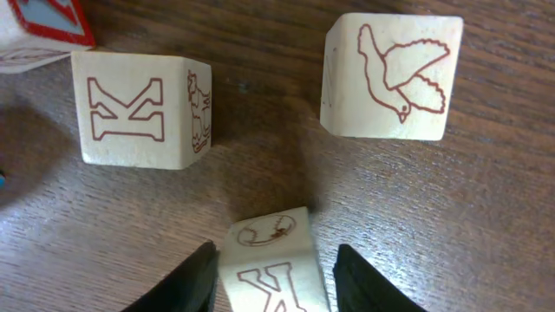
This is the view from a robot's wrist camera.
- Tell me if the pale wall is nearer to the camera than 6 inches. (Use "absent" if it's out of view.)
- absent
- Judging from the image, how far is pixel [532, 157] from pixel [314, 211]?
- approximately 3 inches
- If I'm looking through this camera, how far away is pixel [252, 141]?
- approximately 4 inches
